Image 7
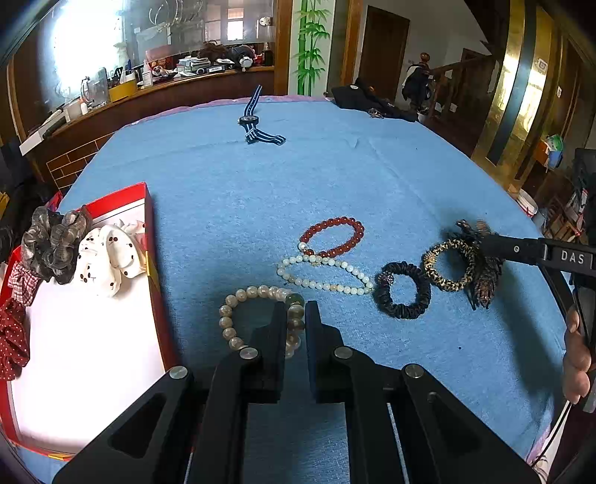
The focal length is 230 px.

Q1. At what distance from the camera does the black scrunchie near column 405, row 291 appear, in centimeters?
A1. Approximately 18.3 cm.

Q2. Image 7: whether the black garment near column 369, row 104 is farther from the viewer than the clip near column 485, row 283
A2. yes

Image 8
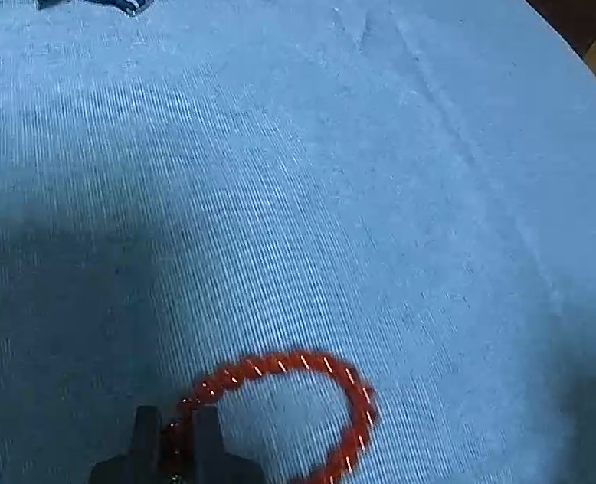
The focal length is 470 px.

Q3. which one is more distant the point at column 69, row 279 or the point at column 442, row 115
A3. The point at column 442, row 115, it's more distant.

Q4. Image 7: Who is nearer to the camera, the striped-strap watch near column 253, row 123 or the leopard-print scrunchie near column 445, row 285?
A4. Pretty sure it's the leopard-print scrunchie.

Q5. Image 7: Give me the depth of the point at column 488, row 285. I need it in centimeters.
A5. Maybe 16.2 cm.

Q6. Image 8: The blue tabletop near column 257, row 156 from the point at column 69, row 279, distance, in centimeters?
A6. The distance is about 8.7 cm.

